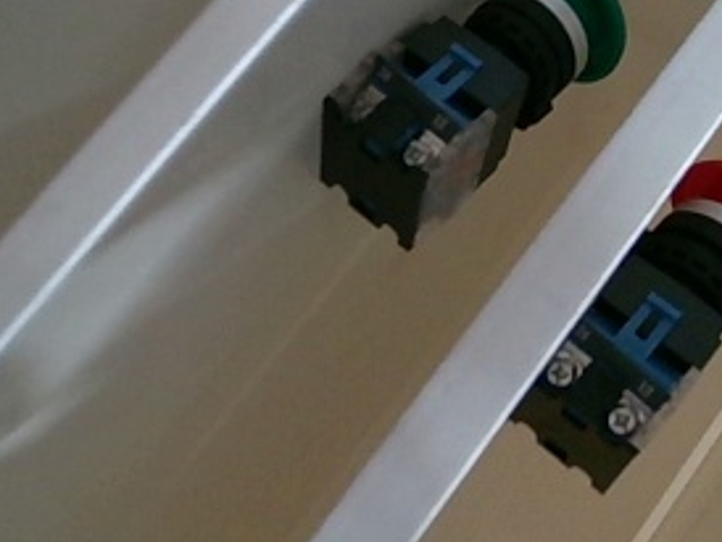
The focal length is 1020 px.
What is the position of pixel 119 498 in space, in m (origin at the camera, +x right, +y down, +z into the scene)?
(-0.055, 0.052, 0.237)

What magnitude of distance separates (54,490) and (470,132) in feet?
0.369

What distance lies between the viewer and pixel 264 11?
0.164 metres

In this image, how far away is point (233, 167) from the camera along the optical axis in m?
0.188

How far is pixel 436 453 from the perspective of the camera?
5.84 inches

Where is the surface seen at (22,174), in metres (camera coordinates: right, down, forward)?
(-0.071, -0.020, 0.213)

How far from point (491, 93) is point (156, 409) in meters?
0.099

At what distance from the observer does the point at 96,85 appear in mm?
213

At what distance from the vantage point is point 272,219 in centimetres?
21.8

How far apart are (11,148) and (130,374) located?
2.09 inches

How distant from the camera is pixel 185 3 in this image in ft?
0.708

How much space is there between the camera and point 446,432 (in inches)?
5.87

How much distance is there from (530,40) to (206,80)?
0.304 feet

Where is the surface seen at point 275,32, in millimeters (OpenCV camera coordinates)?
(-14, -39, 165)

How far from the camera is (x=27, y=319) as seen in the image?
0.159 meters

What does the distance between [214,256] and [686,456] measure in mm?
290

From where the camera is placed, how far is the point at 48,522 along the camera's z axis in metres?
0.214
